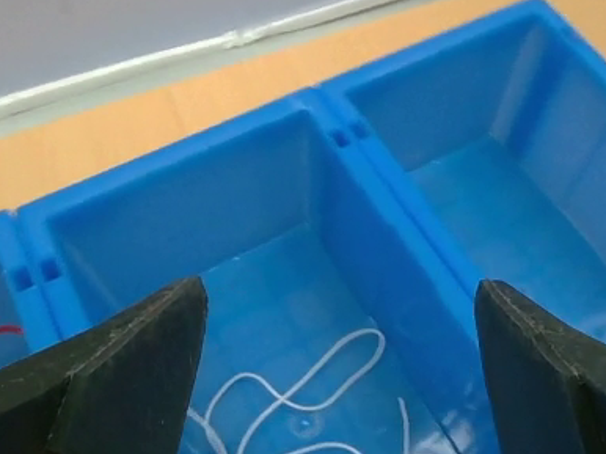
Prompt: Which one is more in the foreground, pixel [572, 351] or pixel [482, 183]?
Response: Pixel [572, 351]

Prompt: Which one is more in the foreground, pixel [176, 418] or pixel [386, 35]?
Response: Pixel [176, 418]

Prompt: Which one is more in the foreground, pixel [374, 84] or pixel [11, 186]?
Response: Pixel [374, 84]

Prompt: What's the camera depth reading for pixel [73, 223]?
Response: 28.8cm

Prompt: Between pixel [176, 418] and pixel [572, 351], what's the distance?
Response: 8.3cm

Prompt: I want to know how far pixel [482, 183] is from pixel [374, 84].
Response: 13.2cm

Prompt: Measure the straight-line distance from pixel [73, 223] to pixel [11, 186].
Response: 16.4cm

